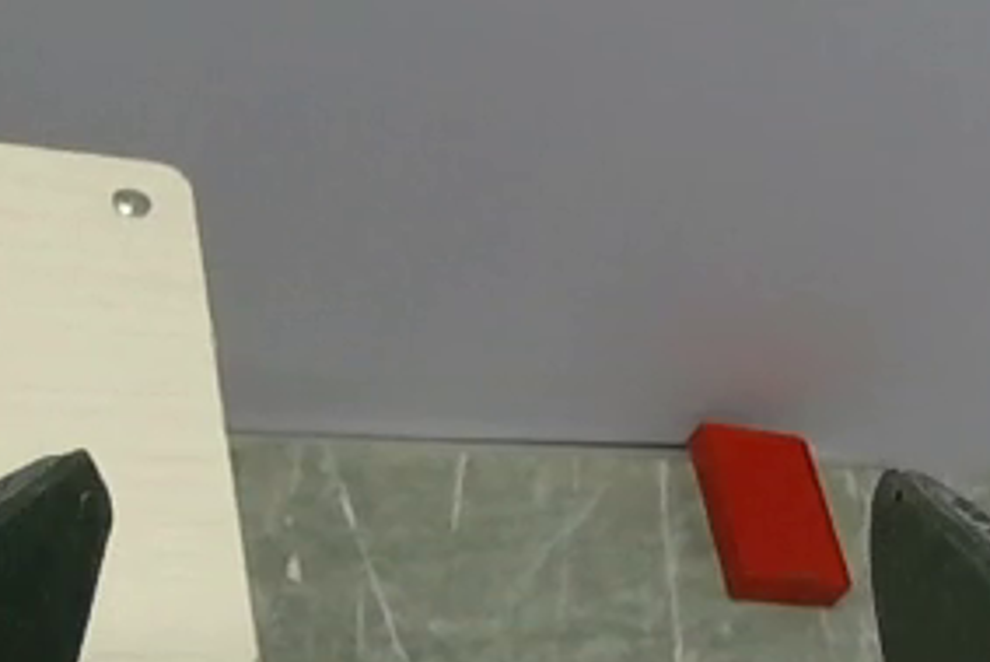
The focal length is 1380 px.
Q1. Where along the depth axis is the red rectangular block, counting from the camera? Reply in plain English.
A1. It's about 92.0 cm away.

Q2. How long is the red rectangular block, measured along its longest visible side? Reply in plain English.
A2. About 13.0 cm, I think.

